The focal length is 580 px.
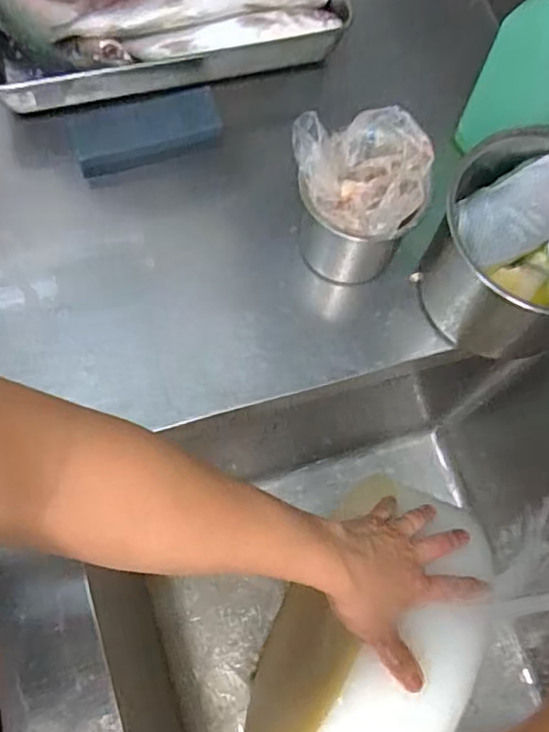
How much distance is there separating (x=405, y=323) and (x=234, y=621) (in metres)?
0.480

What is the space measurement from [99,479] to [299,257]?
1.257ft

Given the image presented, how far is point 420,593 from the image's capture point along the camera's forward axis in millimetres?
467

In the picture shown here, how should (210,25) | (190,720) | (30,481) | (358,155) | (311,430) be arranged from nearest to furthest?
1. (30,481)
2. (358,155)
3. (210,25)
4. (190,720)
5. (311,430)

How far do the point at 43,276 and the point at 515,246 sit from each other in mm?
456

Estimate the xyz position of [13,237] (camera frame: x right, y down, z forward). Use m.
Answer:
(-0.265, -0.125, 0.606)

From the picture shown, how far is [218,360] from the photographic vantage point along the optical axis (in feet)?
1.881

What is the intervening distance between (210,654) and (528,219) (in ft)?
2.138

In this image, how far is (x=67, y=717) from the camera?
1.418 feet

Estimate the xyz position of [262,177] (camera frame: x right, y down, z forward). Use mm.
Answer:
(-14, -191, 651)

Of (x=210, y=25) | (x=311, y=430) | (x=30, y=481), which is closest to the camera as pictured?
(x=30, y=481)

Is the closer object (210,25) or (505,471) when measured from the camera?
(210,25)

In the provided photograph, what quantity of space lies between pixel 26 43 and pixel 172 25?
0.540ft

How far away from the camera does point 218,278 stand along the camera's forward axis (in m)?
0.619

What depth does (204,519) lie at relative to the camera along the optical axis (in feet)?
1.098

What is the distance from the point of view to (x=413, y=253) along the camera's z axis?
62.2cm

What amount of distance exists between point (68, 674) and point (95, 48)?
0.598 metres

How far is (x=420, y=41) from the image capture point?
730 millimetres

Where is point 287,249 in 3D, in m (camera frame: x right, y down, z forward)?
(0.012, -0.113, 0.624)

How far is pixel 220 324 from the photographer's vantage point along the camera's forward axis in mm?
597

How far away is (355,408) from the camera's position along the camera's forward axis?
37.06 inches

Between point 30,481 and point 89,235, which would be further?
point 89,235

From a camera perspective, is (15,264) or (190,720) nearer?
(15,264)
